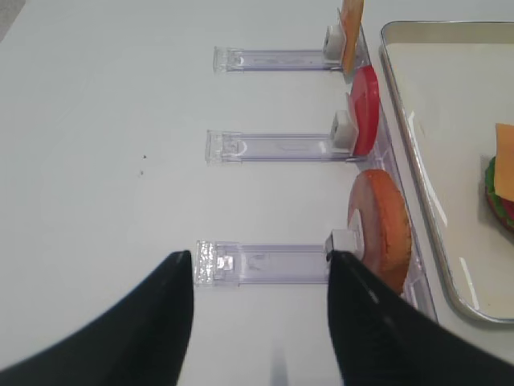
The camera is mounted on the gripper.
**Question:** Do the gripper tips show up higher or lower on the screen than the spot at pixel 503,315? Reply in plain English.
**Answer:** In the photo, the gripper tips appear higher than the spot at pixel 503,315.

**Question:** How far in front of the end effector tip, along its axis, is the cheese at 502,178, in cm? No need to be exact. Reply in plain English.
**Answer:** Only counting the approach direction, the cheese at 502,178 is forward of the fingertip plane by 20 centimeters.

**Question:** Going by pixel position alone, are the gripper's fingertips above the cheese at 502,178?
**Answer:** No.

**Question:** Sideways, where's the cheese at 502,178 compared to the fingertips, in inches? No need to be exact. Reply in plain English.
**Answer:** The lateral move that lines the hand up with the cheese at 502,178 is 8 inches right.

